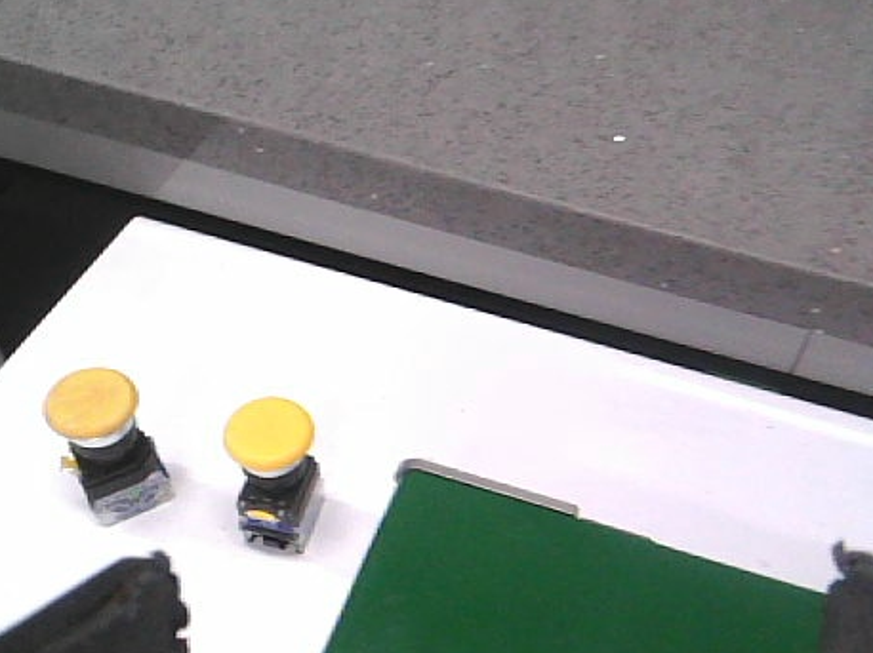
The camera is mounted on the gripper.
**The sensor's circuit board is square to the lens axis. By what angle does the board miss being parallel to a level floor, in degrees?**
45

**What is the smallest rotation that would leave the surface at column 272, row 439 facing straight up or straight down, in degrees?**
3

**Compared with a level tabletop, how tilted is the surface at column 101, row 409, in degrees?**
2

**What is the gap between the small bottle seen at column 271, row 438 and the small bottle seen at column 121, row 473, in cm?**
3.9

